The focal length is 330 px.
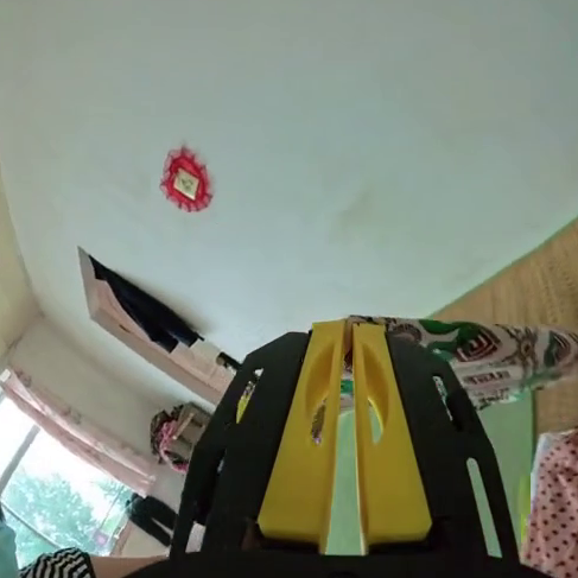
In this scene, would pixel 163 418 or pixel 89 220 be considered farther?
pixel 163 418

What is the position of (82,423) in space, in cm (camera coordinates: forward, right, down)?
(297.3, -220.7, 129.2)

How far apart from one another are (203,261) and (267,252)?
1.204ft

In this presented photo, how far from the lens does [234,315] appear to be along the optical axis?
169.9cm

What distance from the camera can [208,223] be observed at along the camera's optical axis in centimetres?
132.9

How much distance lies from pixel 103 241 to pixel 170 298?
0.505 meters

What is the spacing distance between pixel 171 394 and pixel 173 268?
1.836 meters

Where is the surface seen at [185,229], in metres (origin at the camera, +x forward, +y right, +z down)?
(1.414, -0.446, -0.259)

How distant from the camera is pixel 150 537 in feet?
9.040

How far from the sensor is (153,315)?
1.926 meters

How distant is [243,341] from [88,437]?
244.0cm

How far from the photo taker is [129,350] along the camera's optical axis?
107.84 inches

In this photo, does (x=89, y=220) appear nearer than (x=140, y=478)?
Yes

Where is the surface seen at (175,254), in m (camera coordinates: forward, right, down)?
(1.559, -0.542, -0.170)

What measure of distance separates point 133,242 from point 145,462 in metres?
2.537

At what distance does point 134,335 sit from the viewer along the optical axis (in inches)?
107.55

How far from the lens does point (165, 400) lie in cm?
318.7

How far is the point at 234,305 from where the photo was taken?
164.5 cm

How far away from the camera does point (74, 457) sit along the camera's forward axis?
2.966 meters

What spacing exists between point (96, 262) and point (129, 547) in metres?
2.895
